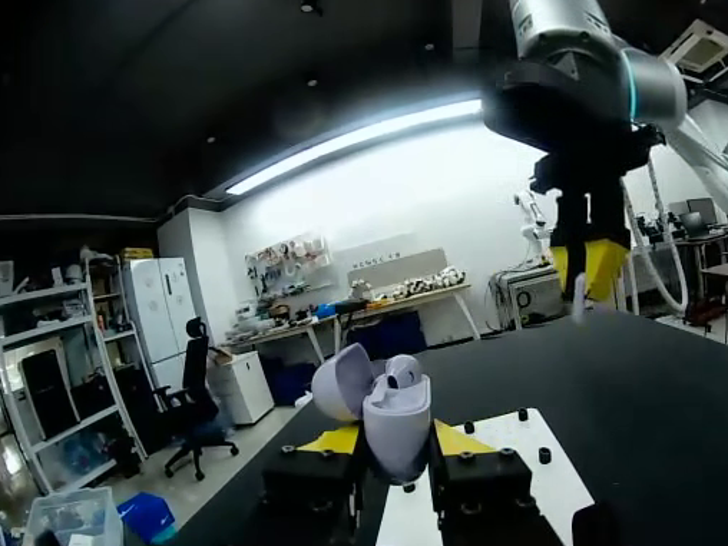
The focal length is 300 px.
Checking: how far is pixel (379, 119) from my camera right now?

Depth: 2730 mm.

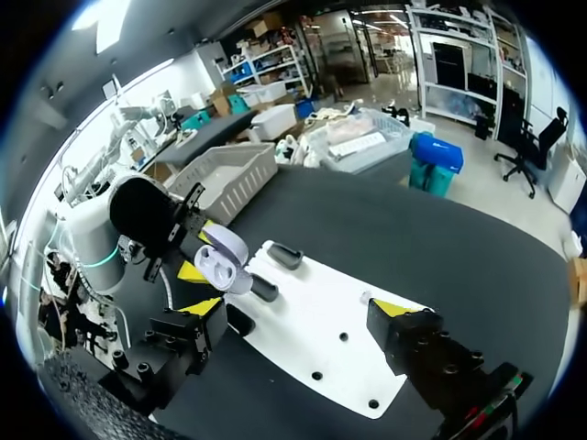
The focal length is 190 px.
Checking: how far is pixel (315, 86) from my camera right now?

Depth: 2839 mm.

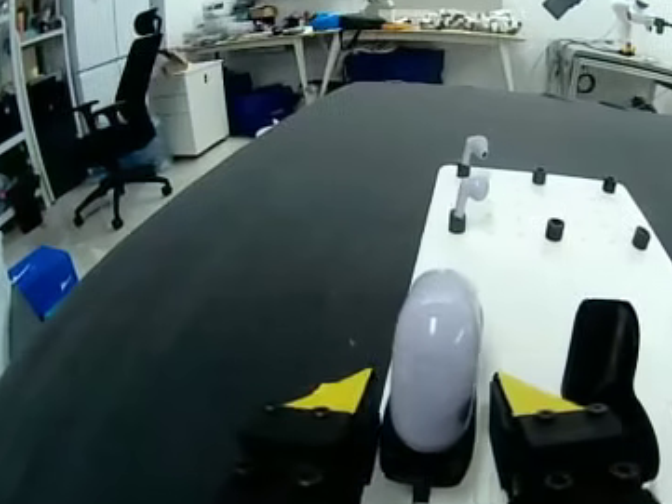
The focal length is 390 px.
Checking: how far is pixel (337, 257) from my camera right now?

Depth: 236 mm.

